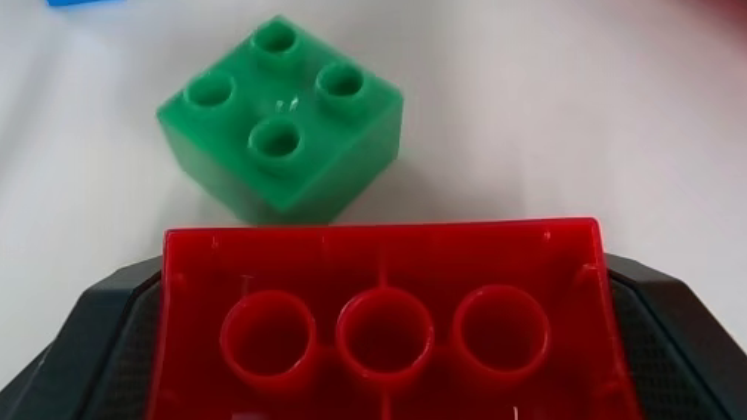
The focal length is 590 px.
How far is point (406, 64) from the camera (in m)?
0.14
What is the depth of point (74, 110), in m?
0.14
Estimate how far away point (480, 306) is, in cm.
7.4
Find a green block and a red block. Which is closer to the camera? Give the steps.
Green block: at (284, 129), depth ≈ 10.3 cm
Red block: at (462, 340), depth ≈ 7.1 cm
Depths: 7.1 < 10.3
Answer: red block
